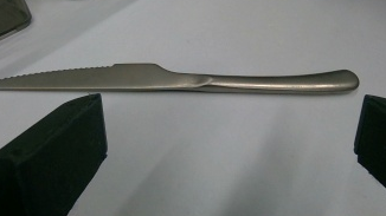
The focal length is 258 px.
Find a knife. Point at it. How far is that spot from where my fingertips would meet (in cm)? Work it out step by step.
Where the fingertips would meet: at (229, 103), depth ≈ 11.4 cm
Knife: at (181, 80), depth ≈ 15.7 cm
Forward = object depth − fingertip depth = 15.7 − 11.4 = 4.3 cm
Right of the fingertips ≈ -2.5 cm
Down from the fingertips ≈ -1.1 cm
Straight-line distance = √(forward² + right² + down²) = √(4.3² + (-2.5)² + (-1.1)²) = 5.1 cm
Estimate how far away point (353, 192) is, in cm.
13.3
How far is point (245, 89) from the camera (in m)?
0.160
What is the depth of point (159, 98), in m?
0.151
